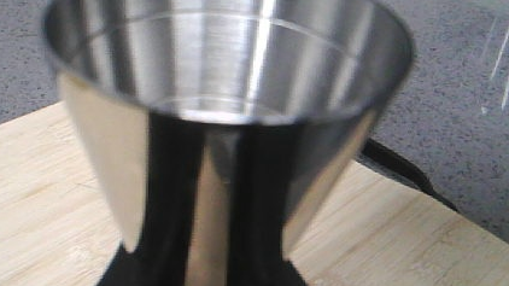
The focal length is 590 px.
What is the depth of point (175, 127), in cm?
6.1
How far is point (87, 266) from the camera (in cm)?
24.7
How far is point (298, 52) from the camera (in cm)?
10.2
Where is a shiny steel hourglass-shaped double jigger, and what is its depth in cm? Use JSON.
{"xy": [223, 81], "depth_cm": 10.6}
